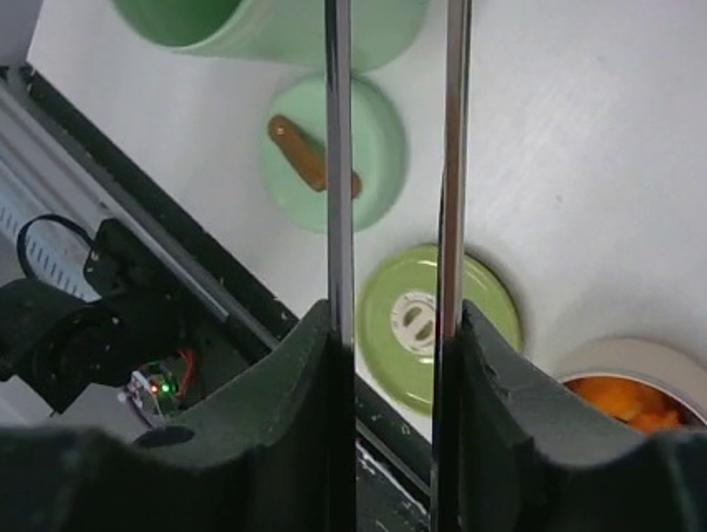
The photo places the spot at pixel (307, 249) at a depth of 18.6 in.
The camera depth at the spot at pixel (378, 302) is 17.1 in.
Along the camera's viewing axis, the spot at pixel (227, 285) is 20.9 in out.
The distance between the lens and the spot at pixel (630, 87) is 13.1 in.
The spot at pixel (626, 52) is at a depth of 13.0 in.
